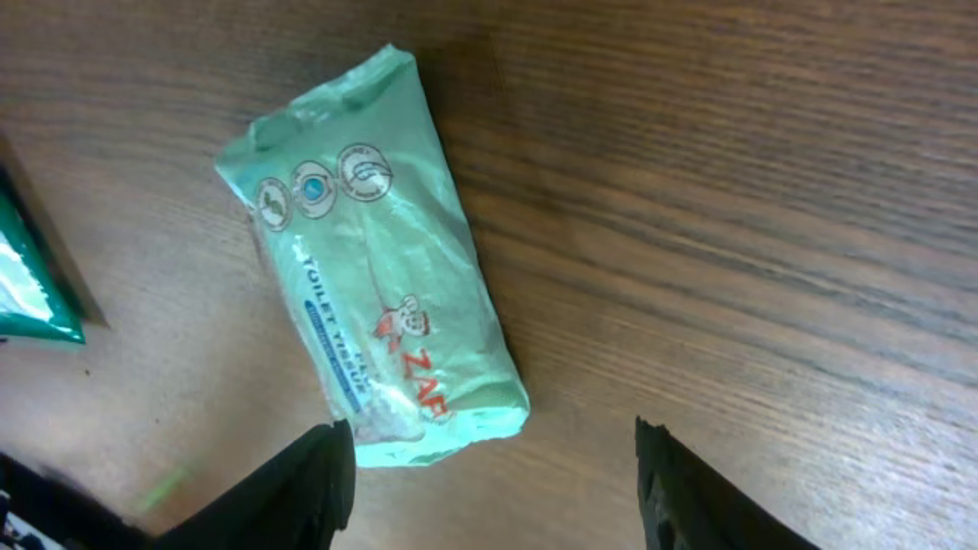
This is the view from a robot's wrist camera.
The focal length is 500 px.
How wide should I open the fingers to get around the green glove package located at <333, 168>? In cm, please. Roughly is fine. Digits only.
6
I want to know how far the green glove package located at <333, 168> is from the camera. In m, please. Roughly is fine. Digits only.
0.12
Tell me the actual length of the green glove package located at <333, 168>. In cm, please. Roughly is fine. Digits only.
11
